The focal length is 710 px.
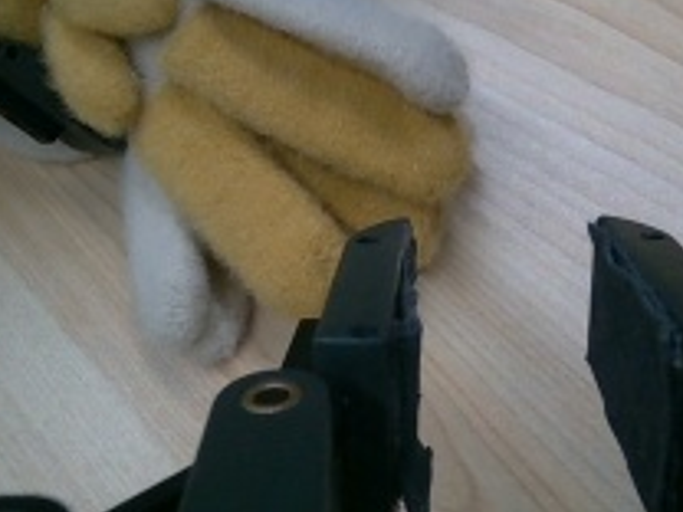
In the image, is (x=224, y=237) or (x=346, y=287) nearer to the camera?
(x=346, y=287)

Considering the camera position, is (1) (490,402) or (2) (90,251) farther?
(2) (90,251)

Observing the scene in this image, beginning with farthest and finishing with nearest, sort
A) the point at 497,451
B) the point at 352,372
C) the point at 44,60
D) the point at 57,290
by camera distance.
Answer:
the point at 57,290, the point at 44,60, the point at 497,451, the point at 352,372

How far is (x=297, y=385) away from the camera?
75mm

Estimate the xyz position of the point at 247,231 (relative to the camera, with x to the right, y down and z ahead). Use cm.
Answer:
(-1.8, -0.5, 14.7)

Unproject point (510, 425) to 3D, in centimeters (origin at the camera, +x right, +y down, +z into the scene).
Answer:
(3.5, 3.5, 14.6)

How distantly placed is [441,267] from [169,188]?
0.063 metres

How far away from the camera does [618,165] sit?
165 mm

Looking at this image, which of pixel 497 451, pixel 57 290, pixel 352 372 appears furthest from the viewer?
pixel 57 290

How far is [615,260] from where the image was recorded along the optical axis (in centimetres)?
8.8

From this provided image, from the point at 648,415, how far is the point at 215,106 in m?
0.109

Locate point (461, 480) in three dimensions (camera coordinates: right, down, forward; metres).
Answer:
(0.025, 0.046, 0.145)

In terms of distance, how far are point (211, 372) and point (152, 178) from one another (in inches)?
1.80

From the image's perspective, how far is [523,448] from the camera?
0.472 feet

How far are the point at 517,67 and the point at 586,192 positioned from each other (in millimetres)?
42

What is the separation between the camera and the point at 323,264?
13.8 cm

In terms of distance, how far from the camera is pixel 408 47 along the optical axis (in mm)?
136

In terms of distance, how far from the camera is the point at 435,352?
0.157 meters

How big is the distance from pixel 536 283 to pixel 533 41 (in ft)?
0.232

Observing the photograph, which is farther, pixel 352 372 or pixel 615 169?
pixel 615 169

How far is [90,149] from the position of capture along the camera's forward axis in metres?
0.199

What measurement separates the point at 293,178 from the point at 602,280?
0.266 feet

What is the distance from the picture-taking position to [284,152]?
15.8 centimetres
